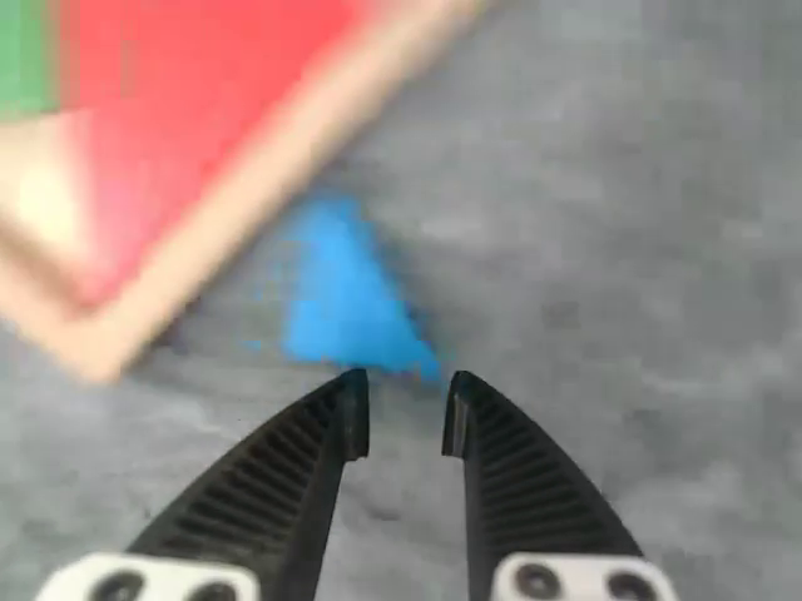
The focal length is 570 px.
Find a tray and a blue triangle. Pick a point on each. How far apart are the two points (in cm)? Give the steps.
Tray: pixel (276, 188), depth ≈ 10.7 cm
Blue triangle: pixel (343, 302), depth ≈ 12.4 cm
Gap in the image plane ≈ 2.4 cm
Depth gap = 12.4 - 10.7 = 1.7 cm
Total distance = sqrt(gap in the image plane^2 + depth gap^2) = sqrt(2.4^2 + 1.7^2) = 2.9 cm
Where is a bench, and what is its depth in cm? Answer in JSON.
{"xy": [627, 251], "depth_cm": 12.5}
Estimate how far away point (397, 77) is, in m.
0.11
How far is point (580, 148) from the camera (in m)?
0.12
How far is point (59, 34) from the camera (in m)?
0.10
